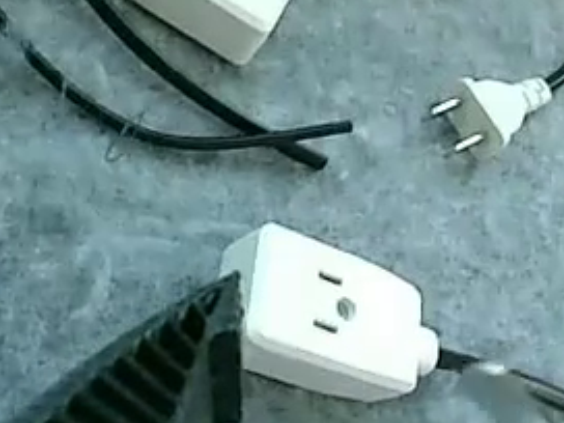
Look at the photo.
**Question:** Now determine: pixel (336, 19) or pixel (372, 268), which is farther from the camera? Reply in plain English.
**Answer:** Comparing how far pixel (336, 19) and pixel (372, 268) are from the camera, the farther is pixel (336, 19).

**Question:** what's the real distance pixel (21, 183) to pixel (372, 268)
Reply in plain English.
**Answer:** Measured point to point, pixel (21, 183) and pixel (372, 268) are 8.4 cm apart.

**Question:** what is distance of pixel (135, 131) to the camera
Reply in plain English.
**Answer:** In camera coordinates, pixel (135, 131) has a depth of 22.9 cm.

**Question:** how far is it pixel (5, 108) to pixel (355, 287)
Reply in plain English.
**Answer:** The segment joining pixel (5, 108) and pixel (355, 287) has a length of 9.2 cm.

**Question:** Need depth of pixel (216, 52) from the camera. Reply in plain English.
**Answer:** Pixel (216, 52) sits 24.9 cm from the camera.

**Question:** Find out if pixel (5, 108) is farther than 50 cm from the camera
**Answer:** no

